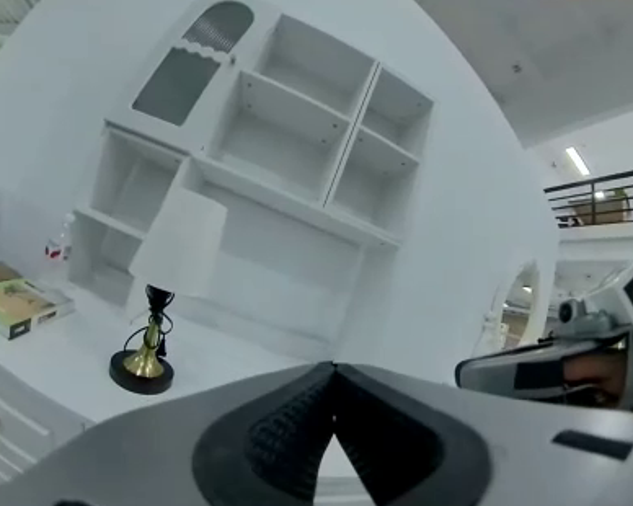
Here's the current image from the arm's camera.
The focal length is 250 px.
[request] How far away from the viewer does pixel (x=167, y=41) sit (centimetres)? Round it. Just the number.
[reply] 57
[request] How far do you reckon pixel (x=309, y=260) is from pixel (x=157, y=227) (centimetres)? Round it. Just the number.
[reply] 64
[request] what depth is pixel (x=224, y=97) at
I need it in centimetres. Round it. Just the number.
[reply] 65
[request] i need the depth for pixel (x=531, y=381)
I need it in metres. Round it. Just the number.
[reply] 0.12
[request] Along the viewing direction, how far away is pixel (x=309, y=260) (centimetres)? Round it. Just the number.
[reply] 97
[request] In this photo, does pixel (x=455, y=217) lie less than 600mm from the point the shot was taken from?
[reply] Nope.
